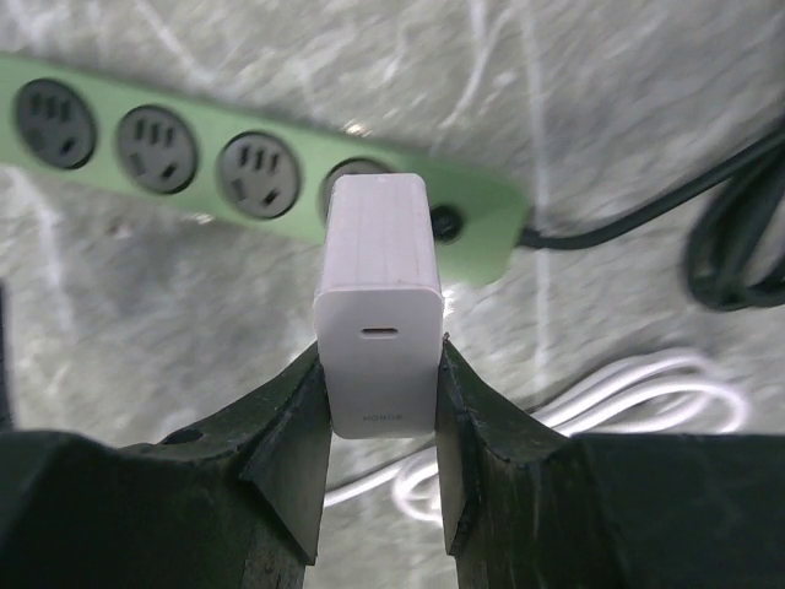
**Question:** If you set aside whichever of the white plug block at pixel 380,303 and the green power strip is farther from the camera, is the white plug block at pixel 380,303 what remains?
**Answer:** yes

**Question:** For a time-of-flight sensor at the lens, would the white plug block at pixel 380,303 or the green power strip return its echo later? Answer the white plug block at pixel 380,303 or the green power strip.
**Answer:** the green power strip

